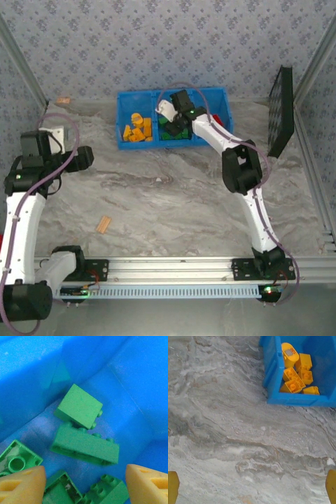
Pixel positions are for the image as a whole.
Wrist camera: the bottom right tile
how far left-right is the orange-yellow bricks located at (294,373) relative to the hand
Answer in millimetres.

Estimate: 114 mm right.

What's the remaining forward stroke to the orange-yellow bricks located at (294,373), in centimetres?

Looks like 36.0 cm.

